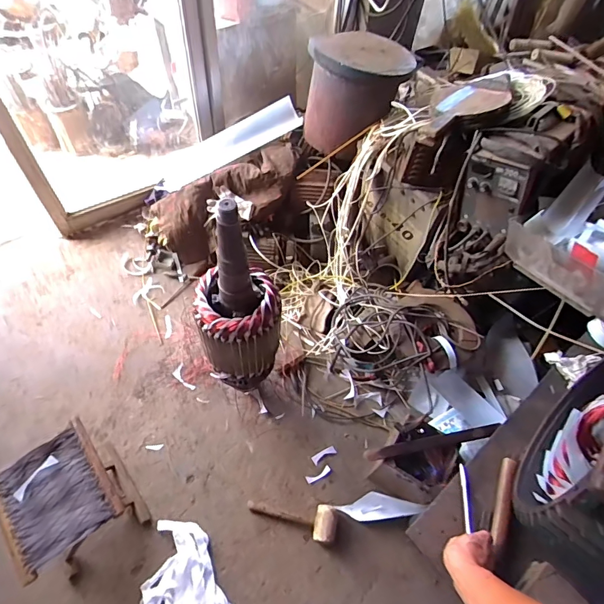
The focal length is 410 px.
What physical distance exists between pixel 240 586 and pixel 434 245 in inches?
48.40

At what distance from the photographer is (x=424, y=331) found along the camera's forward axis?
4.766 ft

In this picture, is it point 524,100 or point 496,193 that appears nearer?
point 496,193

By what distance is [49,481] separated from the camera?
111.2 cm

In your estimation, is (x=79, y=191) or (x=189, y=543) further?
(x=79, y=191)

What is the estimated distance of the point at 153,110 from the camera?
2285 mm

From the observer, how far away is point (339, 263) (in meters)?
1.70

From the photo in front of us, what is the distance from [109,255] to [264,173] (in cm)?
78.9

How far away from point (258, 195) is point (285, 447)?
0.98 meters

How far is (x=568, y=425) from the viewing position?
78.7cm

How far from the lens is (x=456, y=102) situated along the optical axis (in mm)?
1299

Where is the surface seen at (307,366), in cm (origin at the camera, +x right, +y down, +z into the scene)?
(1.9, 24.5, 157.5)

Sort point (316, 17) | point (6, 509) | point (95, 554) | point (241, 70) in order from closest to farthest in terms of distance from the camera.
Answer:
1. point (6, 509)
2. point (95, 554)
3. point (241, 70)
4. point (316, 17)

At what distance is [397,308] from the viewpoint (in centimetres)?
144.6

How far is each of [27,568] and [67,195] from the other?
4.641 ft

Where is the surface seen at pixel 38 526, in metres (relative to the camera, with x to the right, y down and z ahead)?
(-0.672, 0.575, 1.056)

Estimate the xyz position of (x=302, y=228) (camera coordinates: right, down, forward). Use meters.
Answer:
(0.001, -0.320, 1.791)

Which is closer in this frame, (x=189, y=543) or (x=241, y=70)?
(x=189, y=543)

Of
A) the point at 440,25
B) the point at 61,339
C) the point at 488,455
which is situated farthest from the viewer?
the point at 440,25

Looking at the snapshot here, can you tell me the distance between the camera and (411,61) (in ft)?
4.75

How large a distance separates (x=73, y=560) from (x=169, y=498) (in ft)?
1.00

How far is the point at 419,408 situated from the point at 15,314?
62.63 inches

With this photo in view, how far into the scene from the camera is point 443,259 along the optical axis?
1352 millimetres
